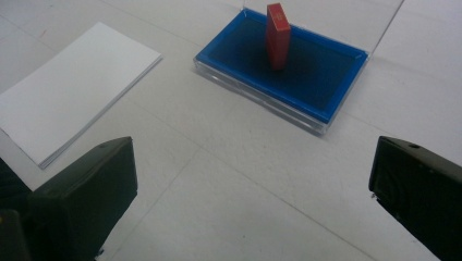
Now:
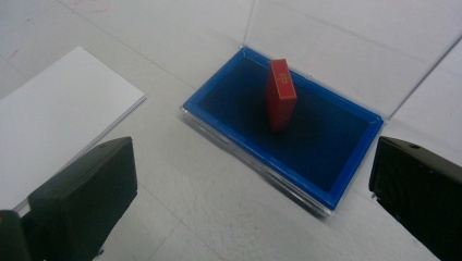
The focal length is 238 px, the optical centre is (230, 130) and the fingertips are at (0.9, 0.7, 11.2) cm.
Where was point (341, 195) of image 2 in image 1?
[334, 111]
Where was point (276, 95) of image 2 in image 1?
[273, 30]
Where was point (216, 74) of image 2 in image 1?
[222, 31]
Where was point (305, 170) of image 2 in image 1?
[303, 96]
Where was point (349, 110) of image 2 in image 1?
[337, 49]
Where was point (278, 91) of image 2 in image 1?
[275, 25]
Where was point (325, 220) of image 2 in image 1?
[322, 137]
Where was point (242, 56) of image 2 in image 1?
[243, 15]
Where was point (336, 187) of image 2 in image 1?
[329, 106]
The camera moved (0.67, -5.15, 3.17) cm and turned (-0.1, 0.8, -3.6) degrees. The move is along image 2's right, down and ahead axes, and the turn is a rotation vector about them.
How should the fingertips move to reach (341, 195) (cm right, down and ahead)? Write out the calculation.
In image 1: (334, 111)
Lens distortion: small
With the camera's turn undone = (334, 111) rotated by (0.1, -0.8, 3.6) degrees = (331, 117)
Parallax in y = 117 - 195 = -78 px
Pixels from centre = 117 - 130 = -13 px
Depth = (focal length * move down - pixels from centre * move ahead) / parallax = (238 * (-5.15) - (-13) * 3.17) / (-78) = (-1225.7 - (-41.21)) / (-78) = -1184.49 / (-78) = 15.2 cm
Right of the camera = (x - centre x) * depth / focal length = (341 - 230) * 15.2 / 238 = 7.1 cm
Down from the camera = (y - centre y) * depth / focal length = (195 - 130) * 15.2 / 238 = 4.2 cm
Offset = (right, down, depth) - fingertips = (7.1, 4.2, 15.2) - (0.9, 0.7, 11.2) = (6.2, 3.5, 4.0) cm
If I closed now, would that point be between the fingertips? no
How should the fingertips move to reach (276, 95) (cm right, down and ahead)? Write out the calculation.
In image 1: (273, 30)
Lens distortion: small
With the camera's turn undone = (273, 30) rotated by (0.1, -0.8, 3.6) degrees = (276, 33)
Parallax in y = 33 - 95 = -62 px
Pixels from centre = 33 - 130 = -97 px
Depth = (focal length * move down - pixels from centre * move ahead) / parallax = (238 * (-5.15) - (-97) * 3.17) / (-62) = (-1225.7 - (-307.49)) / (-62) = -918.21 / (-62) = 14.8 cm
Right of the camera = (x - centre x) * depth / focal length = (276 - 230) * 14.8 / 238 = 2.9 cm
Down from the camera = (y - centre y) * depth / focal length = (95 - 130) * 14.8 / 238 = -2.2 cm
Offset = (right, down, depth) - fingertips = (2.9, -2.2, 14.8) - (0.9, 0.7, 11.2) = (2.0, -2.9, 3.6) cm
If I closed now, would that point be between the fingertips? no
